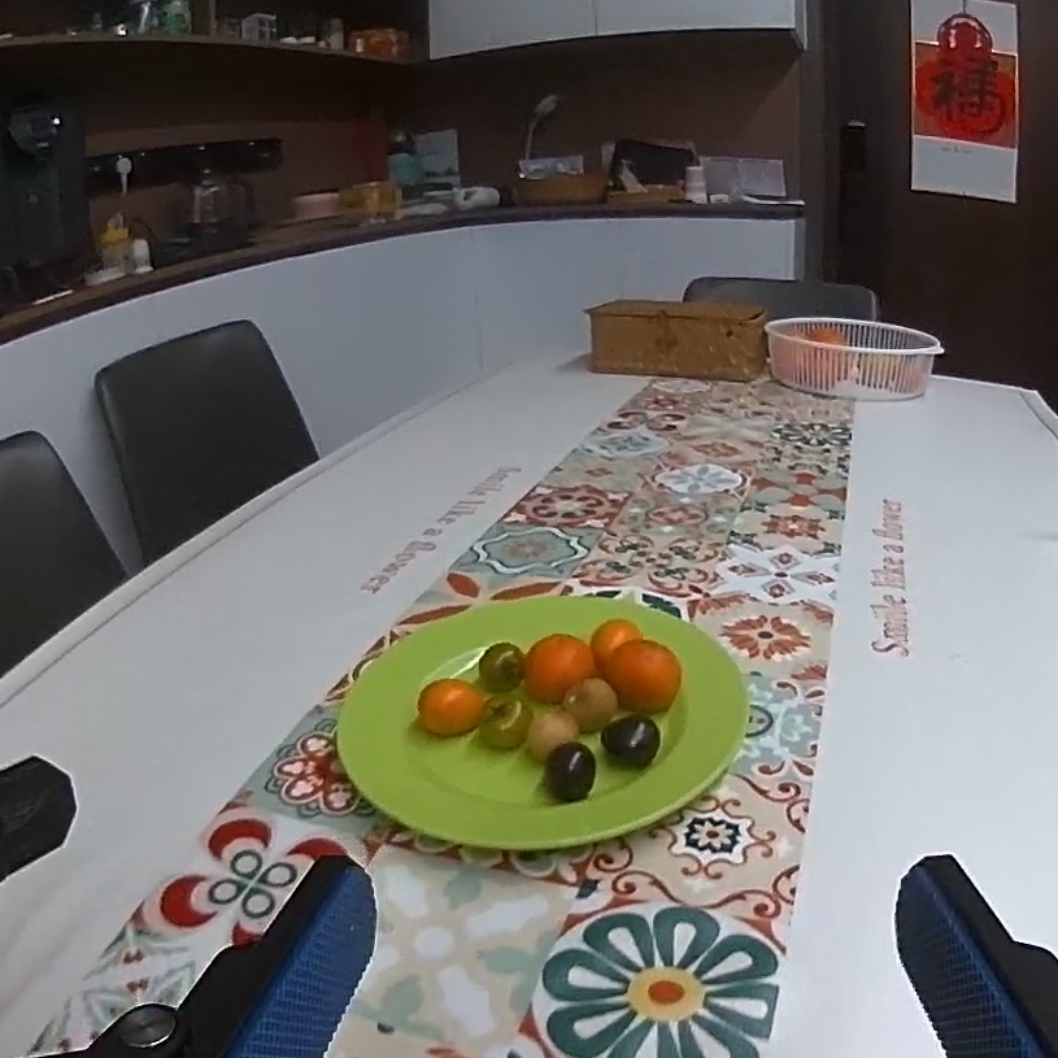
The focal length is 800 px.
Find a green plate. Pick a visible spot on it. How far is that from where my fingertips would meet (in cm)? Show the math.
Where the fingertips would meet: at (643, 861), depth ≈ 12.9 cm
Green plate: at (469, 792), depth ≈ 38.2 cm
Forward = object depth - fingertip depth = 38.2 - 12.9 = 25.3 cm
Right of the fingertips ≈ -8.3 cm
Down from the fingertips ≈ 3.8 cm
Distance = √(forward² + right² + down²) = √(25.3² + (-8.3)² + 3.8²) = 26.9 cm
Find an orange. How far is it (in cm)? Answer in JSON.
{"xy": [641, 675], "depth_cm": 41.7}
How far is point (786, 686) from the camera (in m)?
0.463
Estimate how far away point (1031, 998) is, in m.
0.079
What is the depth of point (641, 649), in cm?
42.3
